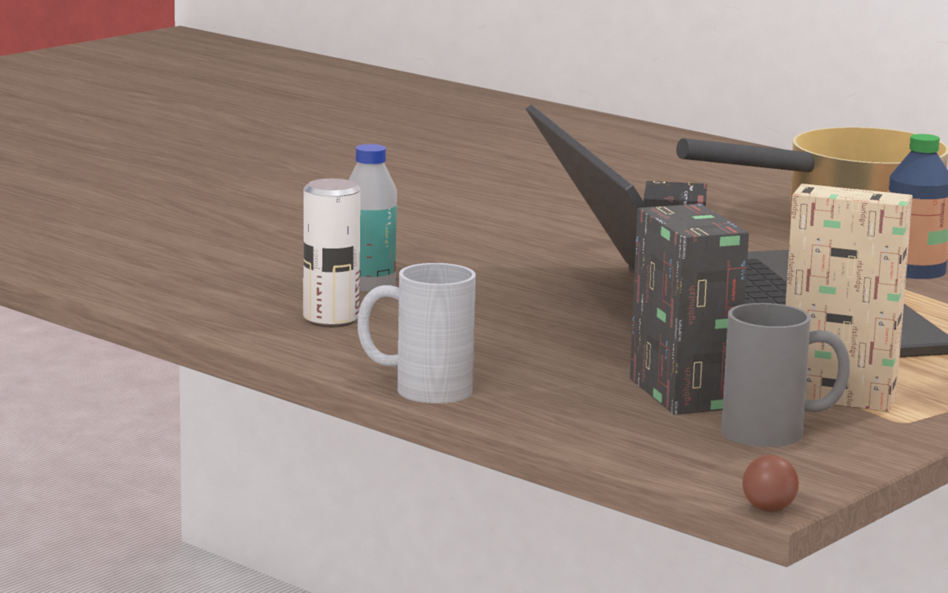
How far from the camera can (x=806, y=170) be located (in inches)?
102.00

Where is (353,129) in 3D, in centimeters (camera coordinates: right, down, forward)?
(-15.3, -21.3, 306.2)

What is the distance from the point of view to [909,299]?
2.409 meters

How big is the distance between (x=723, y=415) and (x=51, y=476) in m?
2.408

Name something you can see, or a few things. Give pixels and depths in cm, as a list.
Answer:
- bottle (926, 206): 245.5 cm
- mug (772, 373): 197.7 cm

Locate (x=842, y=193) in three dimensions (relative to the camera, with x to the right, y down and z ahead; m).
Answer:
(0.317, -0.089, 2.064)

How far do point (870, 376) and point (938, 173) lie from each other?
17.41 inches

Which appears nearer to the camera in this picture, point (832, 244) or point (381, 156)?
point (832, 244)

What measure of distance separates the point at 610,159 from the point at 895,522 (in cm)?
58.5

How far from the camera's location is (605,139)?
3.041 m

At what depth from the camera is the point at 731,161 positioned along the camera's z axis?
2.537 m

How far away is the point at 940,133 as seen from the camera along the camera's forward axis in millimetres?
2862

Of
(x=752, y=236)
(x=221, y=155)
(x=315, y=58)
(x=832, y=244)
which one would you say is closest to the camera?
(x=832, y=244)

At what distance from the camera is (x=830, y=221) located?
2054 mm

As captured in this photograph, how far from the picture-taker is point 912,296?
2.416m

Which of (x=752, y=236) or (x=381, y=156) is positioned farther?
(x=752, y=236)

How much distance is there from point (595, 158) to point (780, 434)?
350 millimetres

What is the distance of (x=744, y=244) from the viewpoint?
80.31 inches
